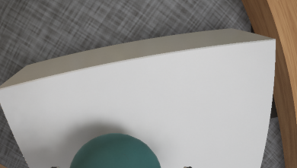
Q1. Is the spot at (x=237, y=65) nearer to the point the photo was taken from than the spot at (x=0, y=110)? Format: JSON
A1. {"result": true}

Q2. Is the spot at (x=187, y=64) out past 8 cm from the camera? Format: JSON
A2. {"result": true}

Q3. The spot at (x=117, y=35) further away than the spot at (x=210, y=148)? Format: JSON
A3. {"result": true}

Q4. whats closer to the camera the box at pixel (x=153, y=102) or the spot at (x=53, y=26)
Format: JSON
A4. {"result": "box at pixel (x=153, y=102)"}

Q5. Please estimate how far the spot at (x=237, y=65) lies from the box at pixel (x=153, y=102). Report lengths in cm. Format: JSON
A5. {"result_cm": 6.3}

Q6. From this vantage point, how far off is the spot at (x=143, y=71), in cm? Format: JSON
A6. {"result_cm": 13.4}

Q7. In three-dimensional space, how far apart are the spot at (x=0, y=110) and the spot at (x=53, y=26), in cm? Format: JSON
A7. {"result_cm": 10.4}

